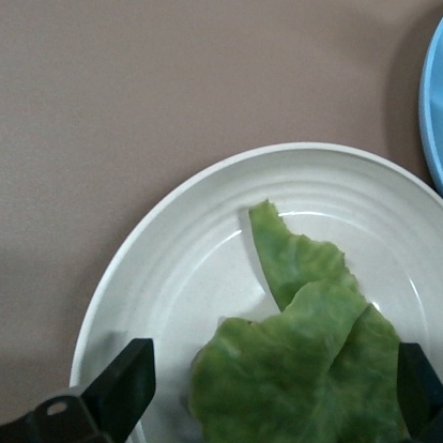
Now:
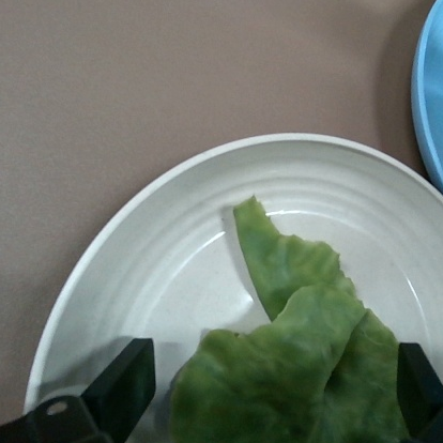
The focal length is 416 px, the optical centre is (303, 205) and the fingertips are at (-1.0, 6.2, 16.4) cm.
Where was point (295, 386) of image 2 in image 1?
[300, 370]
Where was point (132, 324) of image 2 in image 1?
[158, 310]
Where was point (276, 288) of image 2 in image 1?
[286, 282]
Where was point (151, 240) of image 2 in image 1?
[176, 237]
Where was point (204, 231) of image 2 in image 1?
[223, 229]
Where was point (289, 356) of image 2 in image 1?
[295, 344]
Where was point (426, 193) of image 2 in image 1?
[428, 198]
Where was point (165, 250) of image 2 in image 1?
[188, 246]
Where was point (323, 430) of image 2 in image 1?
[325, 410]
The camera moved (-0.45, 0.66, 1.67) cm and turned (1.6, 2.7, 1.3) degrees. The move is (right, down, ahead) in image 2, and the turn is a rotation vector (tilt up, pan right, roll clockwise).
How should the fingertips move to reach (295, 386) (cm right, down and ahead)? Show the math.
Same point in image 1: (300, 370)
Lens distortion: small, but the parallax is too slight for a reliable depth
Estimated depth ≈ 15.4 cm
Right of the camera = (x − centre x) × depth / focal length = (295 − 303) × 15.4 / 416 = -0.3 cm
Down from the camera = (y − centre y) × depth / focal length = (386 − 205) × 15.4 / 416 = 6.7 cm
From the fingertips = (right, down, depth) − fingertips = (-0.3, 6.7, 15.4) − (-1.0, 6.2, 16.4) = (0.7, 0.5, -1.0) cm
Between the fingers? yes
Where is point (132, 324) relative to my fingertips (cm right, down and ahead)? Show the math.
Same point in image 1: (158, 310)
Lens distortion: small
Without the rotation = (158, 310) rotated by (-1.6, -2.7, -1.3) degrees = (137, 328)
Parallax in x = 137 − 132 = 5 px, too small to triangulate
Estimated depth ≈ 15.0 cm
Right of the camera = (x − centre x) × depth / focal length = (132 − 303) × 15.0 / 416 = -6.2 cm
Down from the camera = (y − centre y) × depth / focal length = (324 − 205) × 15.0 / 416 = 4.3 cm
From the fingertips = (right, down, depth) − fingertips = (-6.2, 4.3, 15.0) − (-1.0, 6.2, 16.4) = (-5.2, -1.9, -1.4) cm
Between the fingers? no
